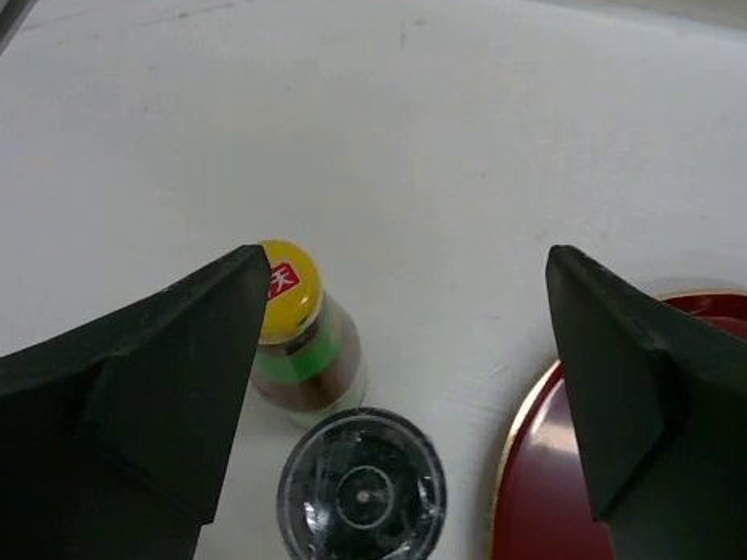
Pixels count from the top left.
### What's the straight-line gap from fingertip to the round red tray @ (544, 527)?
263 mm away.

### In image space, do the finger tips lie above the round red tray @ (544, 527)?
Yes.

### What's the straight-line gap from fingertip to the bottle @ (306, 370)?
112 mm away.

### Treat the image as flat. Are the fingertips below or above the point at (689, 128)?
The fingertips appear below the point at (689, 128) in the image.

